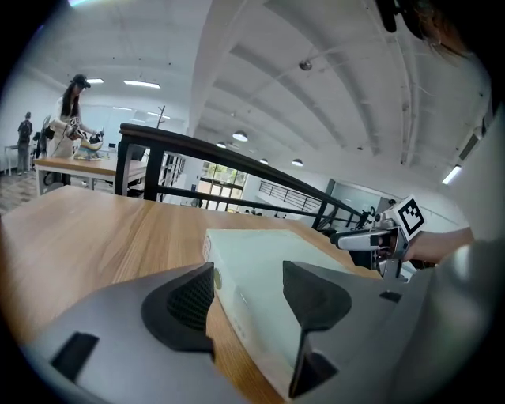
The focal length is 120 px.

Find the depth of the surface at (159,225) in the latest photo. ~0.25 meters
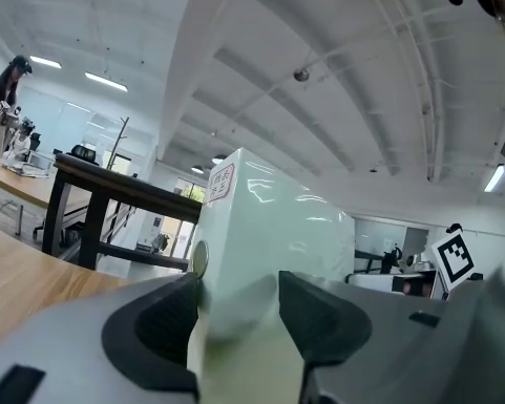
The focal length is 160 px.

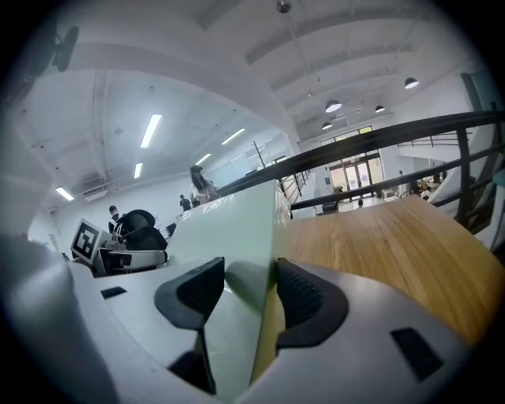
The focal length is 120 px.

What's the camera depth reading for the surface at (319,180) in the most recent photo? ~6.87 meters
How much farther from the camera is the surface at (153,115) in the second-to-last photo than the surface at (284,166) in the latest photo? 3.47 meters
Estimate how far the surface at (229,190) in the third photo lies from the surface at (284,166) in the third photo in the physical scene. ~0.39 meters
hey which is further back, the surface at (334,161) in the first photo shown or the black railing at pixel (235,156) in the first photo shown the surface at (334,161) in the first photo shown
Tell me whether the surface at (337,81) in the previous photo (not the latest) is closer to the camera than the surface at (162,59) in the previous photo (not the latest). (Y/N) Y
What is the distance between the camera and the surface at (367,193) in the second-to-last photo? ~5.10 meters
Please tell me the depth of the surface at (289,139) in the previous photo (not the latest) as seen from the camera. ~4.83 meters
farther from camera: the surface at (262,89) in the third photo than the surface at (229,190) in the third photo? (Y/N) Y
